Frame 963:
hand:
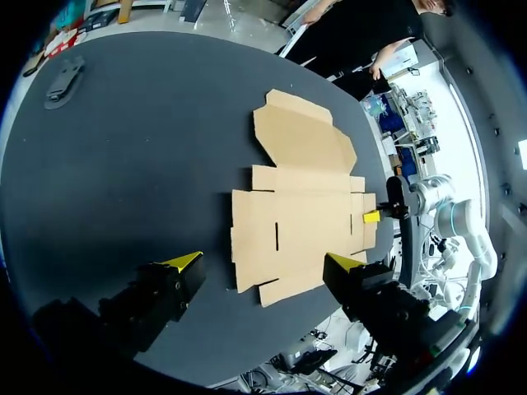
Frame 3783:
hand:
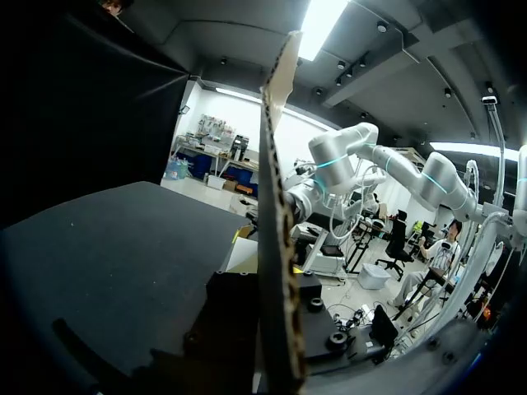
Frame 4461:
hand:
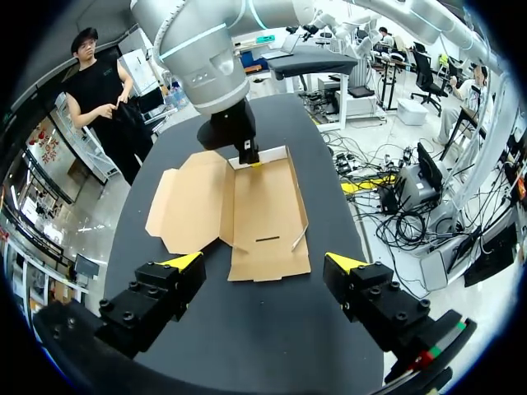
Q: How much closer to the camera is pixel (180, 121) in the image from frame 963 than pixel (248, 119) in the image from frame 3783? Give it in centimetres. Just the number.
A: 443.8
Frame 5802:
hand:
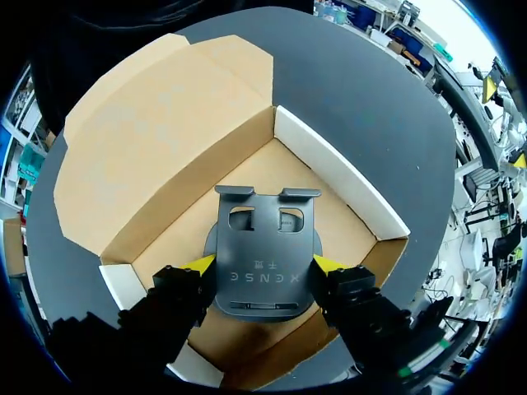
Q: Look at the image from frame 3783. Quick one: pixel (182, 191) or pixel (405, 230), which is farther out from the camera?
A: pixel (182, 191)
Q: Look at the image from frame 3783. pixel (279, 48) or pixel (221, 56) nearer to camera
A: pixel (279, 48)
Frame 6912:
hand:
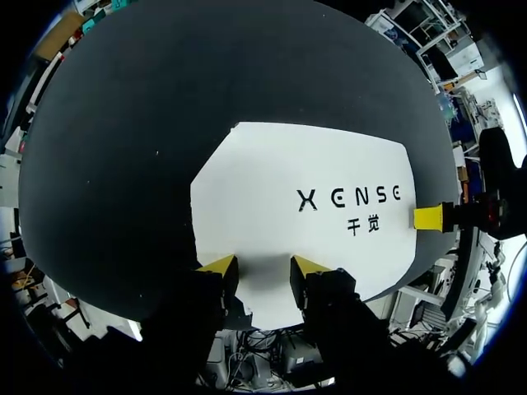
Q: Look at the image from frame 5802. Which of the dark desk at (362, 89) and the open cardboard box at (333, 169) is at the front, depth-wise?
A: open cardboard box
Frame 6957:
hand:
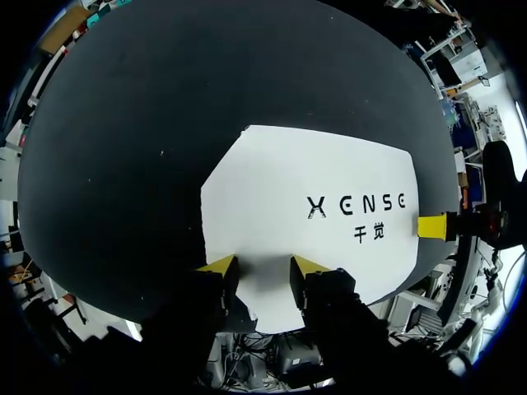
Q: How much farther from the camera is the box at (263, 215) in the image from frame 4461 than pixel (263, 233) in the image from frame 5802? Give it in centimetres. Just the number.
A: 24.6
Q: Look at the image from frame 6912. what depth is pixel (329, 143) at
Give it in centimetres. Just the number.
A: 17.1
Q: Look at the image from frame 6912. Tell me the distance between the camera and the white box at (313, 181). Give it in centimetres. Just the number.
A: 16.2
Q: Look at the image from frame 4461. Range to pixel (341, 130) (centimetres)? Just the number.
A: 159.8
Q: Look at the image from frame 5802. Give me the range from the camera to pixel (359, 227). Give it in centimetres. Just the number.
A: 13.2
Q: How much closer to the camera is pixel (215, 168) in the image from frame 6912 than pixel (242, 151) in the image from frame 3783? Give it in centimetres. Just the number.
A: 420.6
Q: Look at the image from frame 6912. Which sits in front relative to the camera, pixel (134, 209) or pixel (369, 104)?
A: pixel (134, 209)
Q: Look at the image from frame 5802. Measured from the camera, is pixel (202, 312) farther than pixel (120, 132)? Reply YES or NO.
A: NO
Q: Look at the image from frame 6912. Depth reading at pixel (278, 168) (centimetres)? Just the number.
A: 15.7
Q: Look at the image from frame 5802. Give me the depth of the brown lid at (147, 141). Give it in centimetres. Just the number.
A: 9.8
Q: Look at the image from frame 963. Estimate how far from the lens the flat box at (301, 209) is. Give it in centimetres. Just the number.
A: 27.7
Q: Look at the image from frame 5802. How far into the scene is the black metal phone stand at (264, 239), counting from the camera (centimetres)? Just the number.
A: 9.3
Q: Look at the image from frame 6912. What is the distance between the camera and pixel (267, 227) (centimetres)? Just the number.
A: 15.0
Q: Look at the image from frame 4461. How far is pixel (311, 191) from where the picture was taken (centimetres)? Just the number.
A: 34.9
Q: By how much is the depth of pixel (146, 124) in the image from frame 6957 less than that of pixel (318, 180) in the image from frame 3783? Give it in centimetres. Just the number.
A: 37.3
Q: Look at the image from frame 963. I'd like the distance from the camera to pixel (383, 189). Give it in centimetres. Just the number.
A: 58.6
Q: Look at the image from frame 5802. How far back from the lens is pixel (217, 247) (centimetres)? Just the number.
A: 9.1
